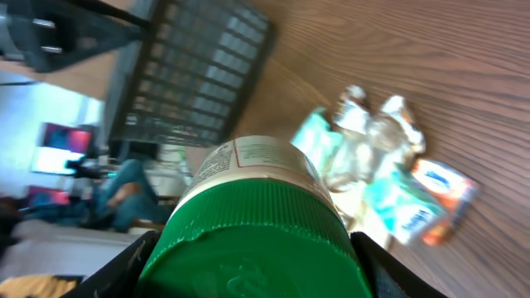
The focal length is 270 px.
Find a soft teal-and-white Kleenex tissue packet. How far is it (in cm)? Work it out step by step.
Pixel: (409, 209)
Edge pixels: (383, 220), (422, 187)
Span in pixels = sqrt((422 - 383)**2 + (220 - 187)**2) = 51 px
Physical span ~ 5.1 cm
Distance from the camera = focal length * physical span / span in pixels = 270 * 5.1 / 51 = 27.0 cm
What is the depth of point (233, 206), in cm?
7.3
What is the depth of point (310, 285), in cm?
7.1
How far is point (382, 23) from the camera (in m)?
0.40
